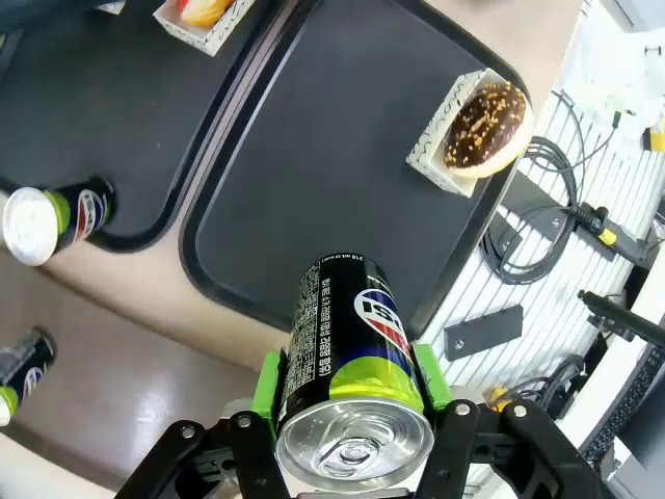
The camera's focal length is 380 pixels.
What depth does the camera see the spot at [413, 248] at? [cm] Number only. 37.1
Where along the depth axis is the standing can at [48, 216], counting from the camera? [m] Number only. 0.195
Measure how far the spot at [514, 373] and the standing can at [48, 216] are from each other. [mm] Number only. 753
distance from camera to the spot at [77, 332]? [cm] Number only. 33.1
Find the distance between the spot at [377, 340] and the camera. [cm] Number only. 12.4
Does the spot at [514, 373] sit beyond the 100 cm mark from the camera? no
